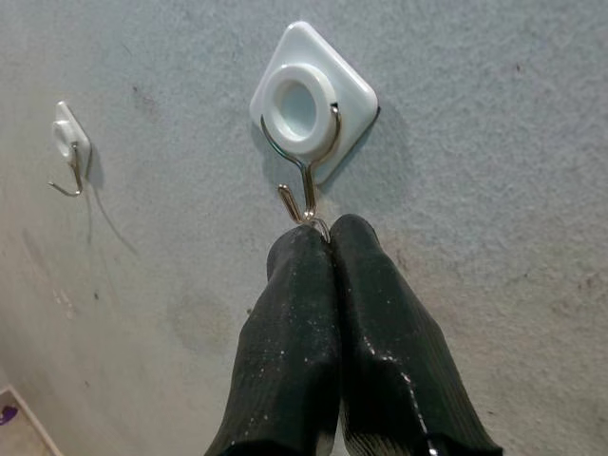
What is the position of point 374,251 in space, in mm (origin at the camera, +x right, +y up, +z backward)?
(17, -6, -89)

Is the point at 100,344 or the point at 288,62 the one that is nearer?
the point at 288,62

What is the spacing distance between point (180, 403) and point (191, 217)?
18.5 centimetres

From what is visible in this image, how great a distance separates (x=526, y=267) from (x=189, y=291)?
188 millimetres

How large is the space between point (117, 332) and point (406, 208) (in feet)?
1.076

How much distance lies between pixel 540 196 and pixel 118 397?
0.481 meters

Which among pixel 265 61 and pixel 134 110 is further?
pixel 134 110

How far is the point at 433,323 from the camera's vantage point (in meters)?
0.067

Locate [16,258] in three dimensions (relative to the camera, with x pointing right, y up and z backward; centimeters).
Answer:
(-39.8, -4.9, -53.8)

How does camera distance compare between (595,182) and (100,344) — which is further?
(100,344)

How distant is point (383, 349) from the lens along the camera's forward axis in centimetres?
5.8

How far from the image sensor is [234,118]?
0.524ft

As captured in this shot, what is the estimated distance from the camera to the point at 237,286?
200 millimetres

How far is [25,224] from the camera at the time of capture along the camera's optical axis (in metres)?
0.452

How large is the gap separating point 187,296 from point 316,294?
192mm

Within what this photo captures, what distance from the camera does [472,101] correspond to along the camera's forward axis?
99 mm

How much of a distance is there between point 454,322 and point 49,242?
0.422 metres

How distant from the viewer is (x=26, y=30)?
267 mm

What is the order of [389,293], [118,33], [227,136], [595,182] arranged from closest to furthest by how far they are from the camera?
[389,293]
[595,182]
[227,136]
[118,33]

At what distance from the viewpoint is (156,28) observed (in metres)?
0.173

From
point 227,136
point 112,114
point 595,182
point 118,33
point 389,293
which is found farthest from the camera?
point 112,114

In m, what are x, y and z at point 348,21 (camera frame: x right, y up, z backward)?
(0.014, 0.061, -0.114)

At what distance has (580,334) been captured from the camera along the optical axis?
100mm
